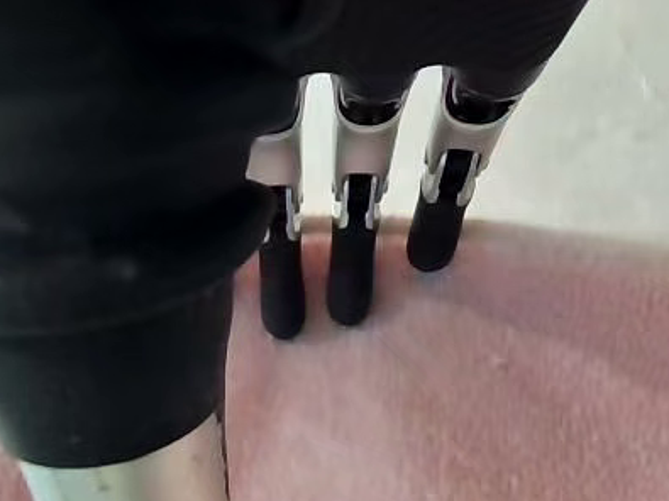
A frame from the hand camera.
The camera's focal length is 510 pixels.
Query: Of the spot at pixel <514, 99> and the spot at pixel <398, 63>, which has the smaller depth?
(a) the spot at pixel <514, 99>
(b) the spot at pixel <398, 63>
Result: (b) the spot at pixel <398, 63>
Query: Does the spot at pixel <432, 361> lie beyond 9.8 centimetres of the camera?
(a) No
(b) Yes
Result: (b) Yes
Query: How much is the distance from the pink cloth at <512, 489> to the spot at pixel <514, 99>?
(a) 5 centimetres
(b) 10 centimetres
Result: (b) 10 centimetres
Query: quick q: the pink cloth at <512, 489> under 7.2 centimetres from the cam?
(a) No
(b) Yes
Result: (a) No
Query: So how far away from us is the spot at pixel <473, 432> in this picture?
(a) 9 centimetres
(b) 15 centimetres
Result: (b) 15 centimetres
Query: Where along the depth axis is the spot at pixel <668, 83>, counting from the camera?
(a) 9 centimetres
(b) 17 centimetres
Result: (b) 17 centimetres
